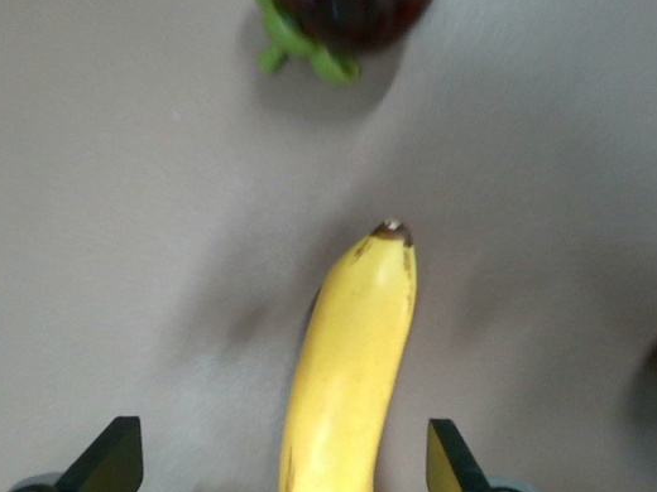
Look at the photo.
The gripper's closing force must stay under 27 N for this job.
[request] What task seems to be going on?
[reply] The gripper seems to be lining up to pick up a piece of fruit.
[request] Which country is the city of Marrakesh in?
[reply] Marrakesh is in Morocco.
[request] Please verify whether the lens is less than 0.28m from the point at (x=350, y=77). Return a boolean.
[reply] true
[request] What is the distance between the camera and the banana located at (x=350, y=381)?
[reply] 0.172m
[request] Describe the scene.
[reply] A yellow banana lies on a plain greyish surface between two dark gripper fingers. At the top edge is part of a dark reddish, glossy round object with a green leafy part. Soft shadows fall across the surface.
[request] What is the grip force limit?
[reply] The grip force must stay under 27 N.
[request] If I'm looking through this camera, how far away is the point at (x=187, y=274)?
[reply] 0.209m
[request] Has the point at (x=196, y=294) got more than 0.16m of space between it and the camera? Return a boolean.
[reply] true
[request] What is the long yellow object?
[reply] A banana
